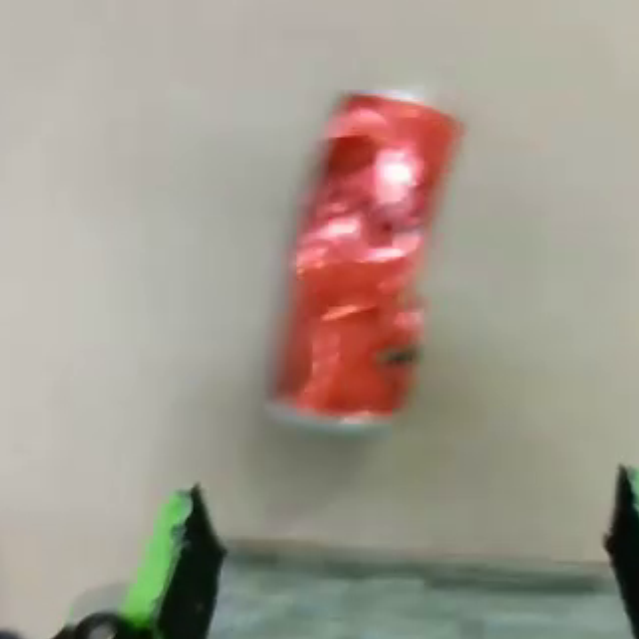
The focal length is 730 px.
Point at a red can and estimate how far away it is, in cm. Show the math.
Position in the image: (363, 257)
Edge pixels: (330, 431), (393, 91)
Size in pixels = √((393 - 330)² + (431 - 91)²) = 346 px
Actual size ≈ 13.1 cm
Distance from the camera = focal length · actual size / size in pixels = 730 · 13.1 / 346 = 27.6 cm
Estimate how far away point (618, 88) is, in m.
0.324
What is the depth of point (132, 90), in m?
0.295
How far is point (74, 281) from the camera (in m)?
0.297
